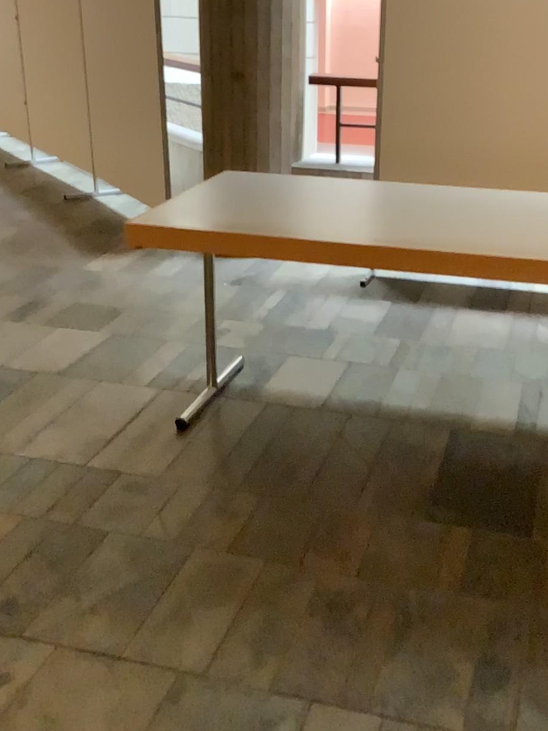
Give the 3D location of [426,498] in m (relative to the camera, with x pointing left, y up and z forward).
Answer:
(-0.45, -0.39, 2.86)

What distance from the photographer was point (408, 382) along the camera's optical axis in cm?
362

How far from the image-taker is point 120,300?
14.6 ft

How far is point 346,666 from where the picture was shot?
219cm

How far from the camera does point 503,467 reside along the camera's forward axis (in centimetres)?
302

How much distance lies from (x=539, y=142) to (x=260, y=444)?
2114mm

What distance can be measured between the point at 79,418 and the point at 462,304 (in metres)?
1.88

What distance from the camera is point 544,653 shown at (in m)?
2.23

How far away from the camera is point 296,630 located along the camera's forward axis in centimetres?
231

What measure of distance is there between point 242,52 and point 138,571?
300cm

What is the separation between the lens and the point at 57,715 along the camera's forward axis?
2068 millimetres

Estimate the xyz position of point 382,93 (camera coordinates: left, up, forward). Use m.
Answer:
(-0.51, 1.28, 4.47)

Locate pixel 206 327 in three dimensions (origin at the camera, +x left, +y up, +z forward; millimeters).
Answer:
(243, 136, 3459)

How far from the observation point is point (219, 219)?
3009mm

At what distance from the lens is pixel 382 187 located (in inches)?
133

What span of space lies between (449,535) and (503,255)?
2.58 feet

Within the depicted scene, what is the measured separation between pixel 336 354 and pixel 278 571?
1.46m
